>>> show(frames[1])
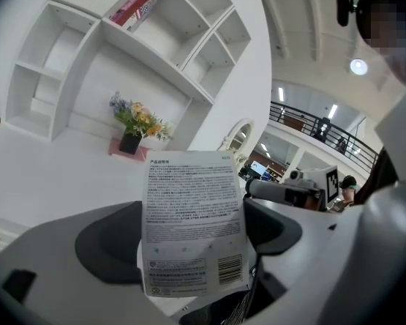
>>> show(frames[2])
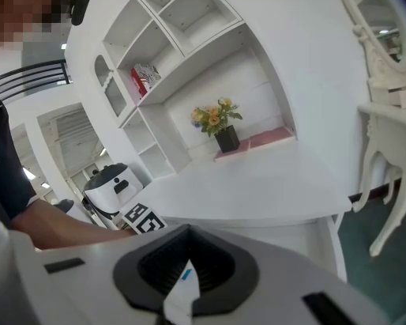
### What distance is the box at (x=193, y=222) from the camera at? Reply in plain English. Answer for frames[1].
The range from the camera to the box at (x=193, y=222) is 9.1 cm.

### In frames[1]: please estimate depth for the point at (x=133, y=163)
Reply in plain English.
Looking through the camera, the point at (x=133, y=163) is about 52.5 cm away.

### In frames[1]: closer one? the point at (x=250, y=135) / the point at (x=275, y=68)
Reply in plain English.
Comparing the point at (x=250, y=135) with the point at (x=275, y=68), the nearer to the camera is the point at (x=250, y=135).

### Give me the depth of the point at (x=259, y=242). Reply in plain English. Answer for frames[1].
The camera is separated from the point at (x=259, y=242) by 7.5 cm.

